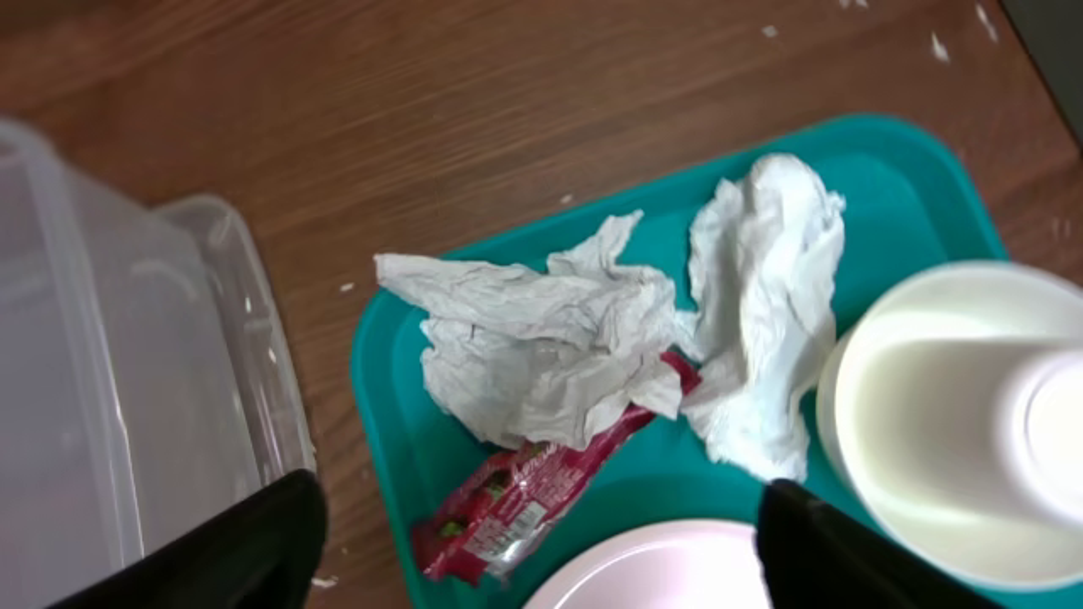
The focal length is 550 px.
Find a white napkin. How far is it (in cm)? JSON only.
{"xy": [757, 335], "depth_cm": 22.4}
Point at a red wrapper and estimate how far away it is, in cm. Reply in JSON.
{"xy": [513, 499], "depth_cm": 22.3}
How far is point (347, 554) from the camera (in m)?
0.26
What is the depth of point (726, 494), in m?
0.25
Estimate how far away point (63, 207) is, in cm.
18.4
